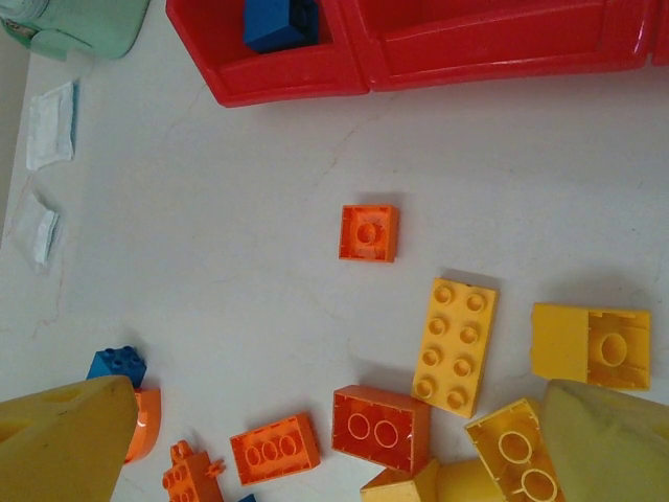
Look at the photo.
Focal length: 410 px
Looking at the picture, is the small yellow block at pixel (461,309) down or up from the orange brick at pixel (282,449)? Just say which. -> Up
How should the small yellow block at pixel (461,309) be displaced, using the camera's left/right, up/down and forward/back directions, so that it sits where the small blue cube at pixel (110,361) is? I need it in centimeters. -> 25.2 cm to the left / 6.5 cm down / 14.5 cm forward
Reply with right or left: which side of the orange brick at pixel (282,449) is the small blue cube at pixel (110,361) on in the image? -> Left
